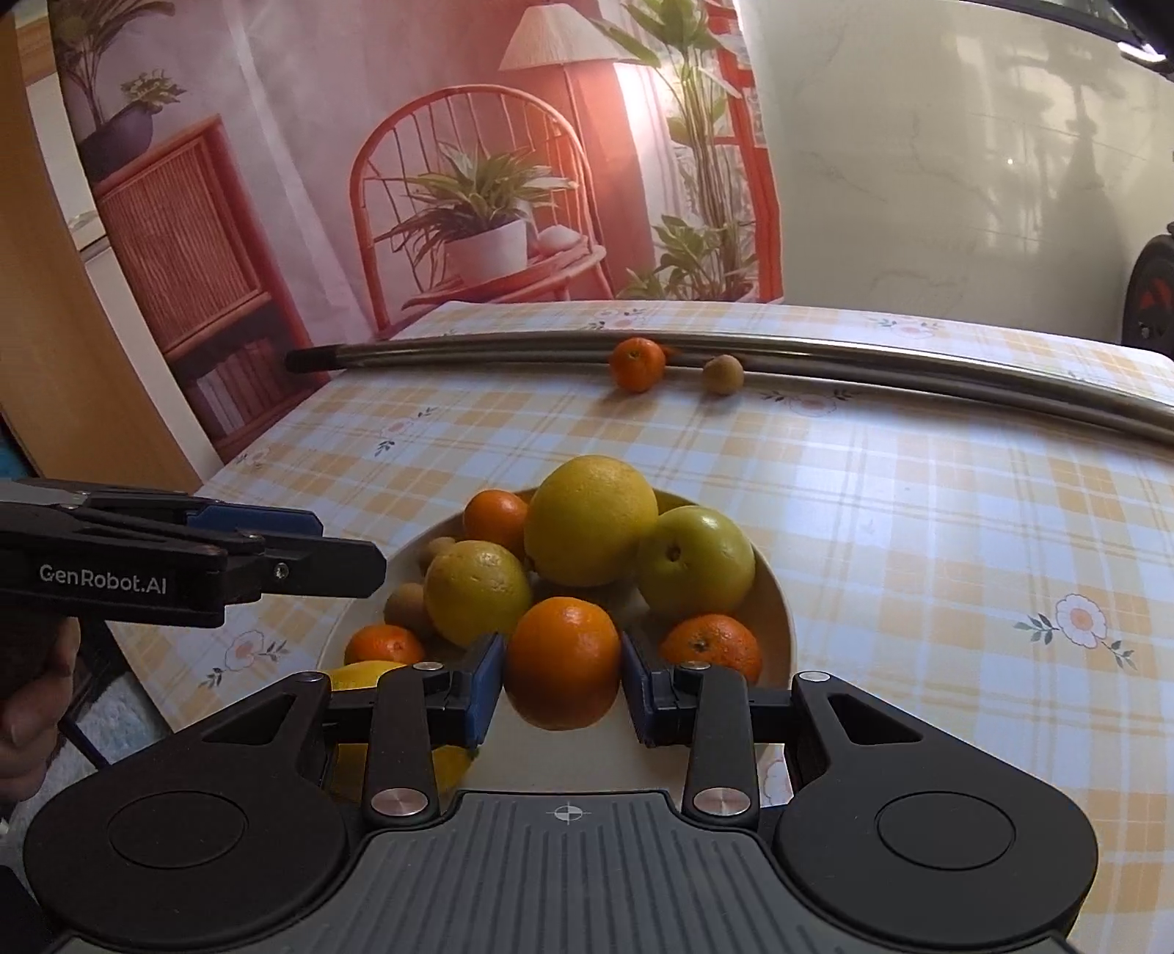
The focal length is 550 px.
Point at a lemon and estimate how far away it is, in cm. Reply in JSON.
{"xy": [477, 591], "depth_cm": 21.4}
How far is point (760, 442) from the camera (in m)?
0.309
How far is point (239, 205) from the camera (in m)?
0.568
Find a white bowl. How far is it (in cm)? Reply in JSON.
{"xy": [779, 609], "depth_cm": 18.8}
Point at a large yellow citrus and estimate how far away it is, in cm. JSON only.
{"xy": [591, 520], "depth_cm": 22.0}
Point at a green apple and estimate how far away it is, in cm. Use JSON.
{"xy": [693, 561], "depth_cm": 19.4}
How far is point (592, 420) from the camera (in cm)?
37.1
